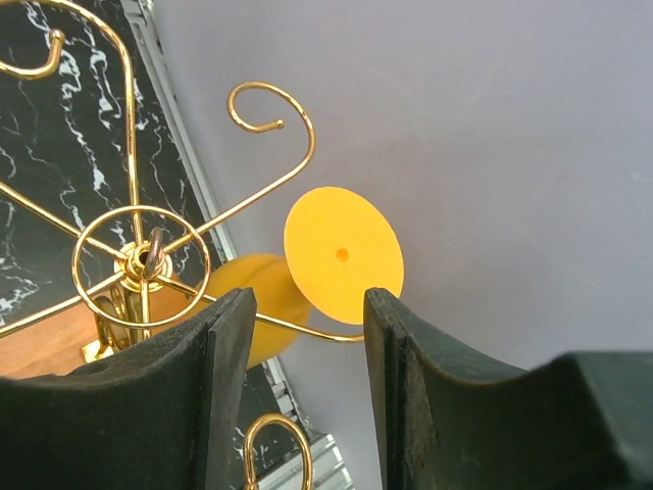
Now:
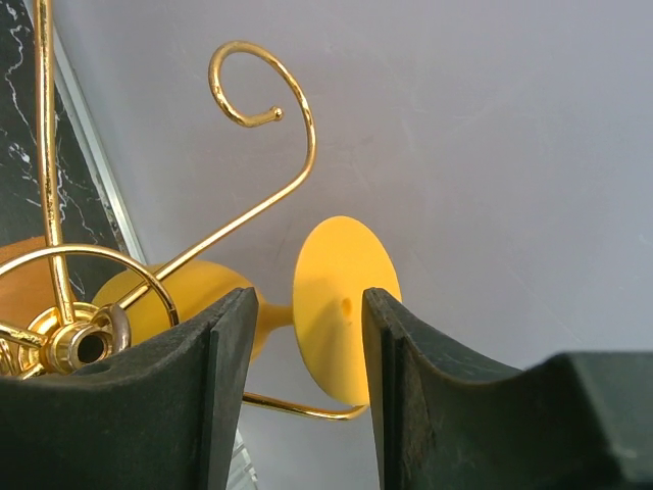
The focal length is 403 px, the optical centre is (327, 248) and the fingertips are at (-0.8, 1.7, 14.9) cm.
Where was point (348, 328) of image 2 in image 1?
[345, 269]
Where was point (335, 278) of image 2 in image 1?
[327, 231]
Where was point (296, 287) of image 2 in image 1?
[287, 245]
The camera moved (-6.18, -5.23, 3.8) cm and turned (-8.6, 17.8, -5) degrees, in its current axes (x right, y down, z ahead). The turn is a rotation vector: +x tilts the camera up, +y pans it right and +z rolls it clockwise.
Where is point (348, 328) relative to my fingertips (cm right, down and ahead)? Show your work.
In image 1: (345, 269)
Lens distortion: small
With the camera's turn undone = (345, 269) rotated by (8.6, -17.8, 5) degrees = (218, 203)
Parallax in x = 218 - 348 = -130 px
Pixels from centre = 218 - 327 = -109 px
Depth = (focal length * move right - pixels from centre * move ahead) / parallax = (403 * (-6.18) - (-109) * 3.8) / (-130) = (-2490.54 - (-414.2)) / (-130) = -2076.34 / (-130) = 16.0 cm
Right of the camera = (x - centre x) * depth / focal length = (348 - 327) * 16.0 / 403 = 0.8 cm
Down from the camera = (y - centre y) * depth / focal length = (328 - 248) * 16.0 / 403 = 3.2 cm
From the fingertips = (right, down, depth) - fingertips = (0.8, 3.2, 16.0) - (-0.8, 1.7, 14.9) = (1.6, 1.5, 1.1) cm
Between the fingers? maybe
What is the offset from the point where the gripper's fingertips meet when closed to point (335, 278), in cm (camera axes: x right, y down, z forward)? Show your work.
In image 1: (327, 231)
Lens distortion: small
With the camera's turn undone = (327, 231) rotated by (8.6, -17.8, 5) degrees = (201, 161)
Parallax in x = 201 - 335 = -134 px
Pixels from centre = 201 - 327 = -126 px
Depth = (focal length * move right - pixels from centre * move ahead) / parallax = (403 * (-6.18) - (-126) * 3.8) / (-134) = (-2490.54 - (-478.8)) / (-134) = -2011.74 / (-134) = 15.0 cm
Right of the camera = (x - centre x) * depth / focal length = (335 - 327) * 15.0 / 403 = 0.3 cm
Down from the camera = (y - centre y) * depth / focal length = (278 - 248) * 15.0 / 403 = 1.1 cm
From the fingertips = (right, down, depth) - fingertips = (0.3, 1.1, 15.0) - (-0.8, 1.7, 14.9) = (1.1, -0.6, 0.1) cm
Between the fingers? yes
